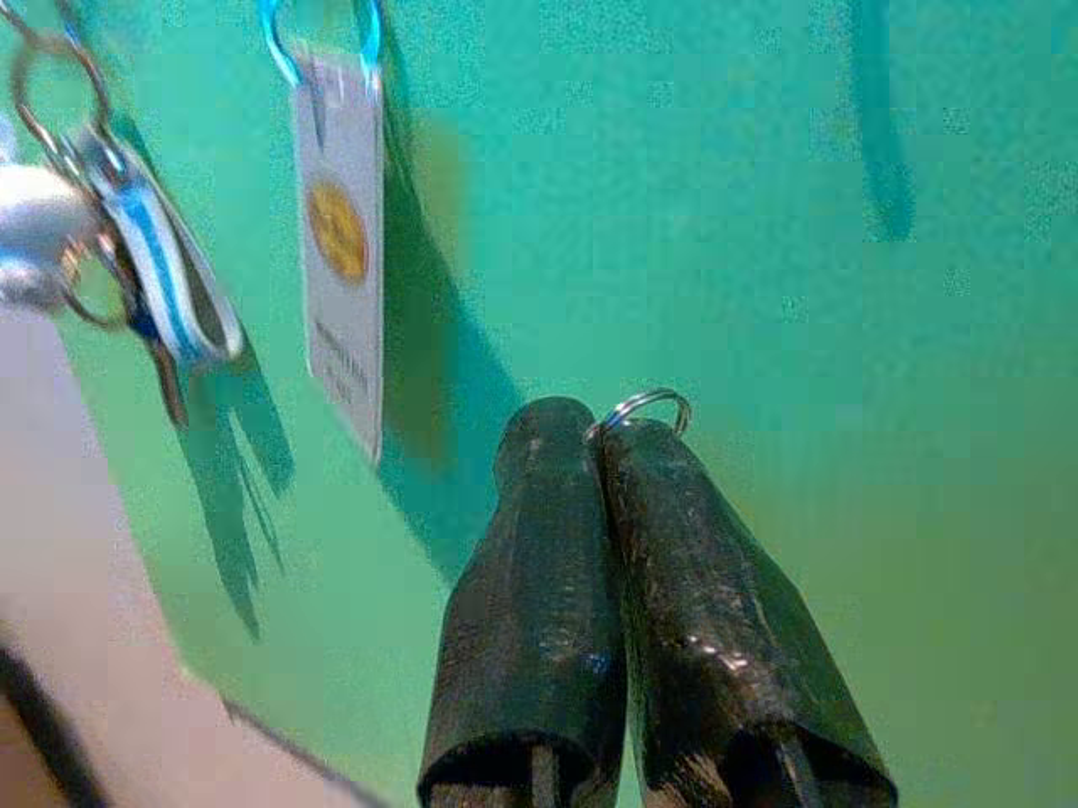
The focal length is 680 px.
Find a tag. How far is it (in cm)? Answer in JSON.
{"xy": [339, 100], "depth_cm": 12.3}
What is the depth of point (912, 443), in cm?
10.6
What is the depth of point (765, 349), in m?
0.11
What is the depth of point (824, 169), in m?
0.10
